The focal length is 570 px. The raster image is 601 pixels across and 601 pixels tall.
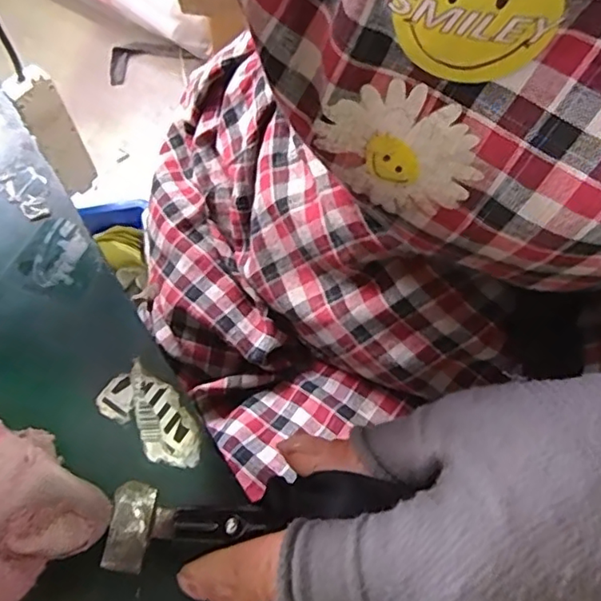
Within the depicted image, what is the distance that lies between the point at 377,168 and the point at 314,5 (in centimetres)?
5.1

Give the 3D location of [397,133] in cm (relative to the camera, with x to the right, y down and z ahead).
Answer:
(2.9, -4.9, 16.9)

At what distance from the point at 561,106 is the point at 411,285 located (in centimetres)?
14.2

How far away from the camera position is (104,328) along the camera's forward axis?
0.706 feet

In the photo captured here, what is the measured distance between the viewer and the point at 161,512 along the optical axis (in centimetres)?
17.7

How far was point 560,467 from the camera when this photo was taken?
0.453ft

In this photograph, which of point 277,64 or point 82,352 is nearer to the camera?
point 277,64

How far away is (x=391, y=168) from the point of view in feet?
0.587

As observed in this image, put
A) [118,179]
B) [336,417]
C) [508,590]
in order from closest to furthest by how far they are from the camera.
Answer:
1. [508,590]
2. [336,417]
3. [118,179]

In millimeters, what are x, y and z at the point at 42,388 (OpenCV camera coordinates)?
(-93, 32, 206)

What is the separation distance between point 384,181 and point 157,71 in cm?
121.9

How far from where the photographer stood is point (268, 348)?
0.345 meters

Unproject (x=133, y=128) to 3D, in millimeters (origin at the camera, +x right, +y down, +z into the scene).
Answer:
(-349, -361, 1202)

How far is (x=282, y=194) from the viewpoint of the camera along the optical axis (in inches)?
12.23

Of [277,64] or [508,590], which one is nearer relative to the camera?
[508,590]

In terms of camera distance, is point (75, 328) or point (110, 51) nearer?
point (75, 328)

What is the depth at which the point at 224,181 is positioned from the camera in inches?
14.74

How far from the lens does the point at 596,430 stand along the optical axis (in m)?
0.144

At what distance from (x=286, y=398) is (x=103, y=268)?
0.506ft

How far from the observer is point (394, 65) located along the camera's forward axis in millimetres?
156

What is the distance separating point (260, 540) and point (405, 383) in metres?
0.164

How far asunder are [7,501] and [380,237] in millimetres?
187

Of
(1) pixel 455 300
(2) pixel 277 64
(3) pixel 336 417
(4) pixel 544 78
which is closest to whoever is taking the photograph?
(4) pixel 544 78
